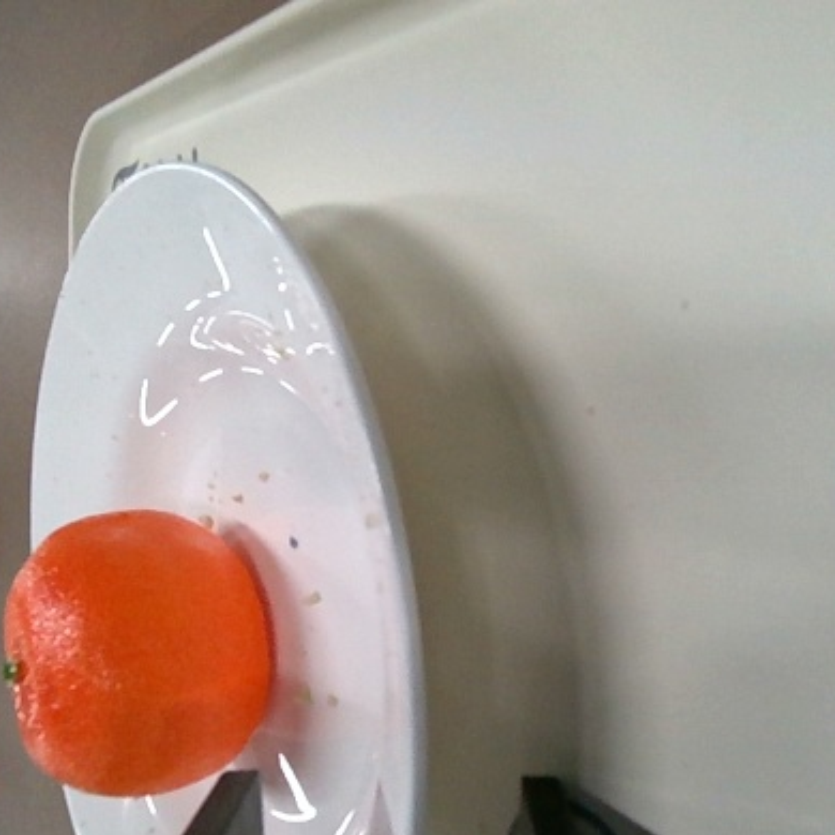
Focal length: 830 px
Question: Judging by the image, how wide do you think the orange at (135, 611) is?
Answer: 6.2 centimeters.

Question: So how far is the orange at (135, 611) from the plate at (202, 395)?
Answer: 6.3 centimeters.

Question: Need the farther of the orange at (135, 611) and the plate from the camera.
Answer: The plate.

